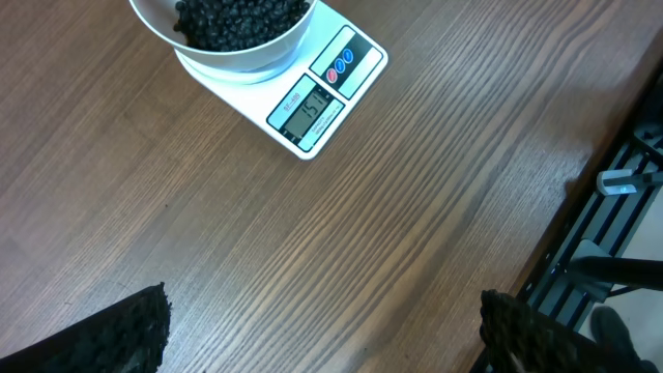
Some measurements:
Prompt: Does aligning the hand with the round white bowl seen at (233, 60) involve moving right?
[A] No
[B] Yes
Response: A

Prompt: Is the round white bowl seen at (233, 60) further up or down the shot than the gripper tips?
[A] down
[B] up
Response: B

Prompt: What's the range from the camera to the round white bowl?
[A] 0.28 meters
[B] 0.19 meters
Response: A

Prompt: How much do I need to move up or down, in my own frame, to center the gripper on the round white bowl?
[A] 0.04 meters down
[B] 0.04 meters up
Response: B

